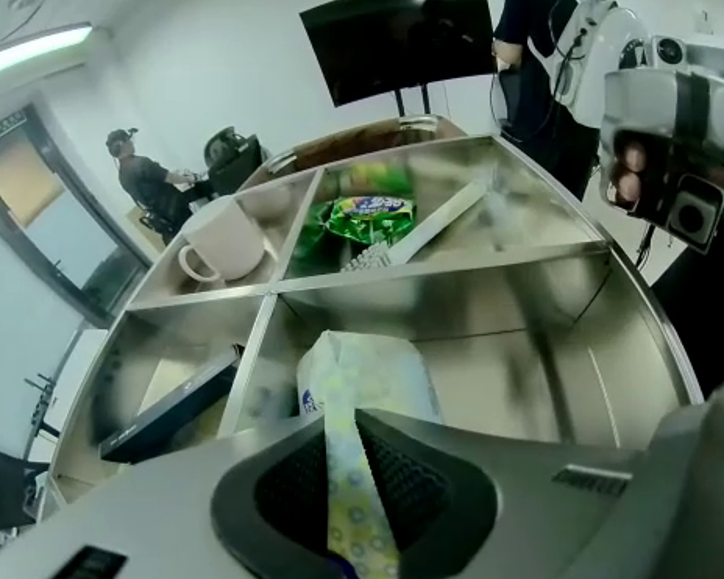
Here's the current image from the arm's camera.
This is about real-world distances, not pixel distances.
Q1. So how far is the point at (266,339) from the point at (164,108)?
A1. About 3.172 meters

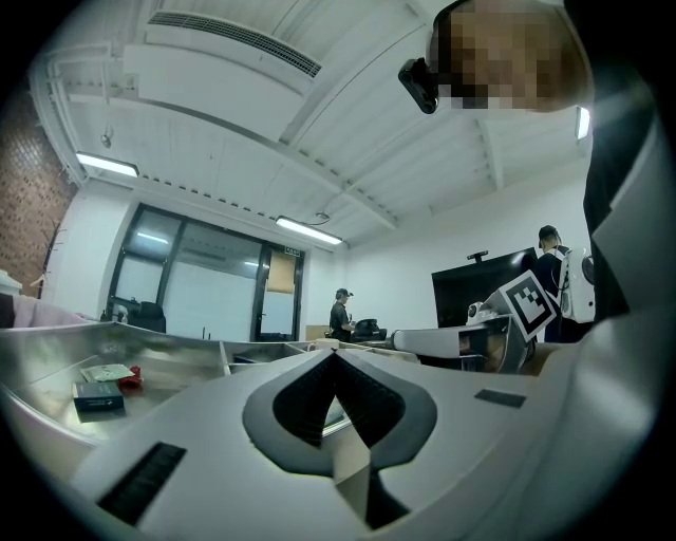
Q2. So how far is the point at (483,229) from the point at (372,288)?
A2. About 2.237 meters

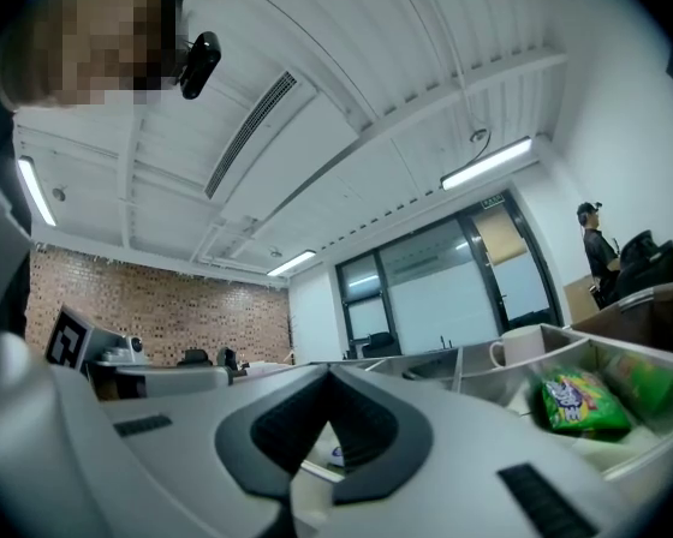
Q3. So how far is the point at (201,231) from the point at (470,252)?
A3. About 4.186 meters

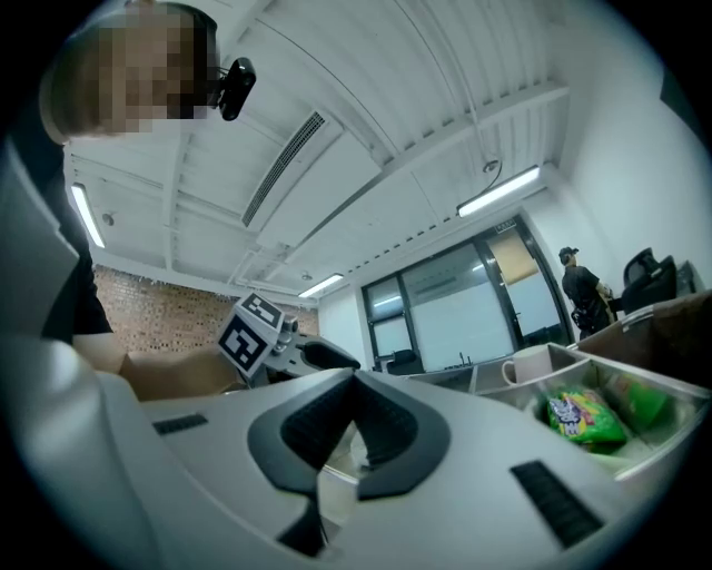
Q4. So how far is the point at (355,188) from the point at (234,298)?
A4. About 3.293 meters

